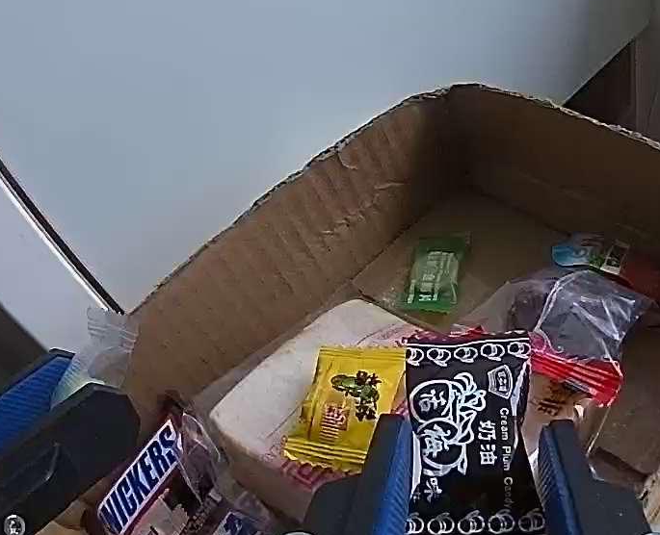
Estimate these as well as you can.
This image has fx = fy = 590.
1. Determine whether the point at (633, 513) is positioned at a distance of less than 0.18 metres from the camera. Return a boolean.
True
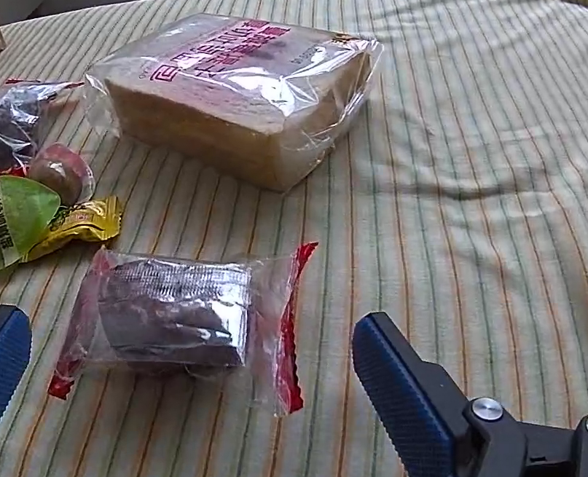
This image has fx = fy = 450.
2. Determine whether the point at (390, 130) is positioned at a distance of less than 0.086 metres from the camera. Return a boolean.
False
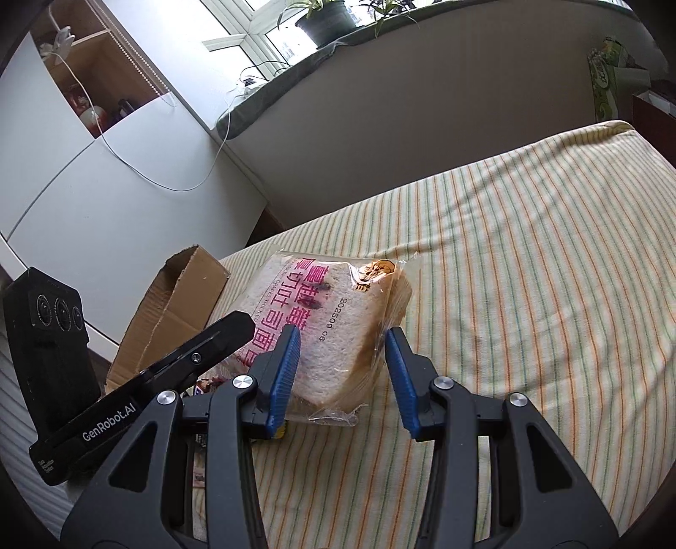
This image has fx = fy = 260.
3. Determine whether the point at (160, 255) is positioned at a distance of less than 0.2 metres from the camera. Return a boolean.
False
